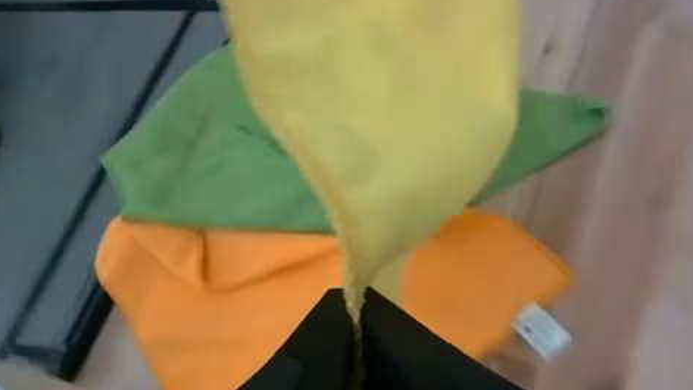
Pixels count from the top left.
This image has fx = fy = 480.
### In three-dimensional space, how far apart are point column 12, row 289 and point column 372, row 308?
213.4 centimetres.

### For my depth test, please say which of point column 12, row 289 and point column 590, row 39 is the farther object.
Point column 12, row 289.

### What's the distance from my viewpoint to point column 583, row 106?
34.5 centimetres.

### Straight-line distance, point column 551, row 348 to point column 115, row 93?
214.2 centimetres.

### For this image, determine the depth of point column 551, row 348.
29.0 centimetres.

### Which one is more distant from the lens: point column 115, row 93 or point column 372, row 308?
Point column 115, row 93.

### Let me know whether point column 578, row 68 is farther from the camera than 20 centimetres.
Yes.

